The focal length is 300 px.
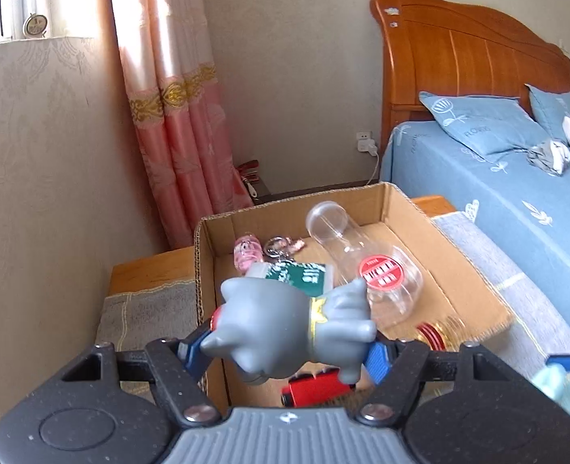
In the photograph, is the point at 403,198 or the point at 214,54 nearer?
the point at 403,198

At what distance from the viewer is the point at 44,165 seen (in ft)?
0.845

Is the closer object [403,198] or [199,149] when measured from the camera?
[403,198]

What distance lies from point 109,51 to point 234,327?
0.633 meters

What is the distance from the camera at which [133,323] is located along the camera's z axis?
304 mm

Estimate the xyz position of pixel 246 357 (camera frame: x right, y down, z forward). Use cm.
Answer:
(-1.5, 4.7, 10.5)

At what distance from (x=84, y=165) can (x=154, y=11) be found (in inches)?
12.31

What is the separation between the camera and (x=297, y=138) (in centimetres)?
131.0

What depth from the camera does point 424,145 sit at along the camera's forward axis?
3.188 ft

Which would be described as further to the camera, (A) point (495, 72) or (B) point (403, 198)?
(A) point (495, 72)

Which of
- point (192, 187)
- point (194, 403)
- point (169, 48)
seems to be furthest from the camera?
point (192, 187)

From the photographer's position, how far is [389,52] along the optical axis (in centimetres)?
100.8

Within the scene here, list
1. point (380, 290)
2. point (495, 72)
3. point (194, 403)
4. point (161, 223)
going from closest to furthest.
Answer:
point (194, 403) → point (380, 290) → point (161, 223) → point (495, 72)

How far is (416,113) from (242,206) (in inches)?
32.78

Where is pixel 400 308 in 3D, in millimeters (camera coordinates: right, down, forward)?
(100, 65, 240)

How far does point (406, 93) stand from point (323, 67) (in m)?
0.366

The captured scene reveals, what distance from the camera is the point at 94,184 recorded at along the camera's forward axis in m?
0.392

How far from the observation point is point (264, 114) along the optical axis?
1.214 meters

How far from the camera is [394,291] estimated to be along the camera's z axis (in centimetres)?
24.8

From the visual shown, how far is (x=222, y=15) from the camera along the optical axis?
932mm

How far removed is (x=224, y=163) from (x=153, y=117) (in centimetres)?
46.6

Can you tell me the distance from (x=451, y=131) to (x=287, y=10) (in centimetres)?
80.3

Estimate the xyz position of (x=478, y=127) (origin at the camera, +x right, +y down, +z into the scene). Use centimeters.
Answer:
(73.6, -41.7, 93.0)
